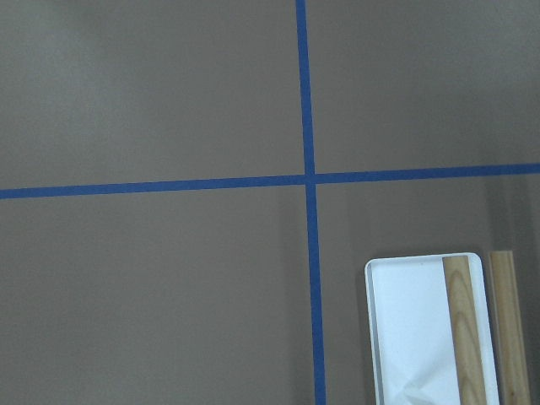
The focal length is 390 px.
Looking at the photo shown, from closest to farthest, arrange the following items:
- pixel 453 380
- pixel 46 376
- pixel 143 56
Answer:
pixel 453 380
pixel 46 376
pixel 143 56

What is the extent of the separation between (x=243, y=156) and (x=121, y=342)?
0.218 metres

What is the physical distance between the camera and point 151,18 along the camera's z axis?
1.398ft

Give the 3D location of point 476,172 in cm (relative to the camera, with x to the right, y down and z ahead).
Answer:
(20.0, -3.1, 38.1)

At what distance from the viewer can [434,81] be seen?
1.299ft

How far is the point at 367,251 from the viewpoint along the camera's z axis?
37.7 cm

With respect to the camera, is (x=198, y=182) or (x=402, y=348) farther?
(x=198, y=182)

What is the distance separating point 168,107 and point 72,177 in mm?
122

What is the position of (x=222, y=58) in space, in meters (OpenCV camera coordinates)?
(-0.051, -0.154, 0.414)

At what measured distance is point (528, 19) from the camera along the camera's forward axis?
0.399 meters

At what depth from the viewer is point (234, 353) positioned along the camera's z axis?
1.218 feet

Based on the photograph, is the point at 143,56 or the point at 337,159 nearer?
the point at 337,159

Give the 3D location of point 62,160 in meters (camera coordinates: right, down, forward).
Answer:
(-0.217, -0.046, 0.409)

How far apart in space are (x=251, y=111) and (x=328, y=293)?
0.197 m

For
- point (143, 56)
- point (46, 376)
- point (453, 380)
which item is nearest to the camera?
point (453, 380)

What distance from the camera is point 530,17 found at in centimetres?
39.9

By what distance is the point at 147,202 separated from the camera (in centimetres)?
39.7

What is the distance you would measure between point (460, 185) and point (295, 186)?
15.9cm

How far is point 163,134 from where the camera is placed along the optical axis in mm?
406

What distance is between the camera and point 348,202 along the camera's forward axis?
38.5 cm

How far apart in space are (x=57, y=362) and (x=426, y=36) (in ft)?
1.613

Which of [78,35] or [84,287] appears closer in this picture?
[84,287]

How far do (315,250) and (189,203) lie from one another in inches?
5.28
